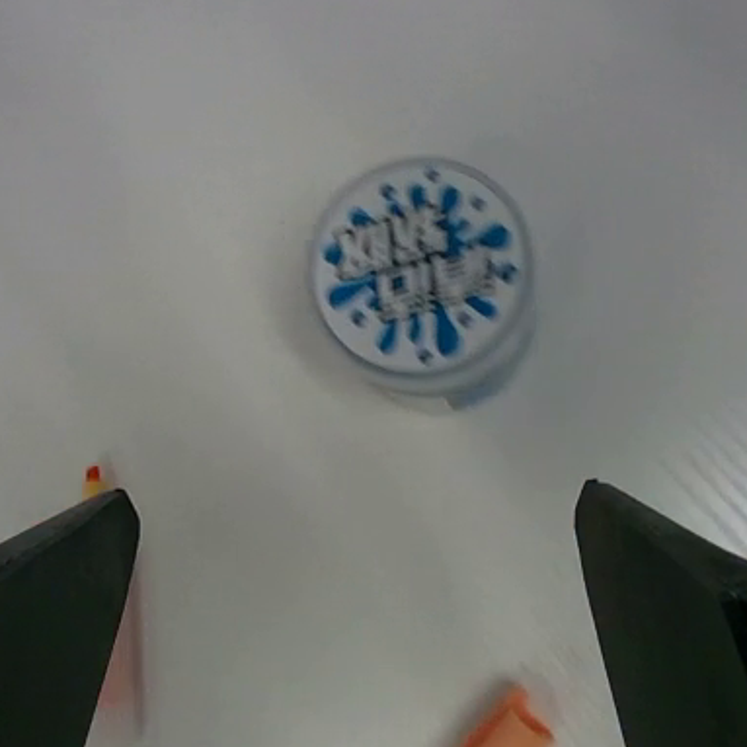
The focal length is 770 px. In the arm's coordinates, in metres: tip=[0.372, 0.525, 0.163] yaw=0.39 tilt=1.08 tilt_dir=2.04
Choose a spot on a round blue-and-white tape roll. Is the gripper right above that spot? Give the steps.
Round blue-and-white tape roll: pixel (424, 279)
Spot straight below the gripper: (423, 524)
Error right in the image: about 0.010 m
Error up in the image: about 0.063 m
Image right, in the arm's axes = (cos(yaw), sin(yaw)) = (cos(0.39), sin(0.39)) = (0.925, 0.380)
Image up, in the arm's axes = (-sin(yaw), cos(yaw)) = (-0.380, 0.925)
Move = error right * image right + error up * image up = 0.010 * (0.925, 0.380) + 0.063 * (-0.380, 0.925) = (-0.015, 0.062) m
Target = tip + move = (0.372, 0.525) + (-0.015, 0.062) = (0.357, 0.587) m
Distance to move = sqrt((-0.015)^2 + 0.062^2) = 0.064 m
Lined up (within 0.02 m)? 0.064 >= 0.02, so no
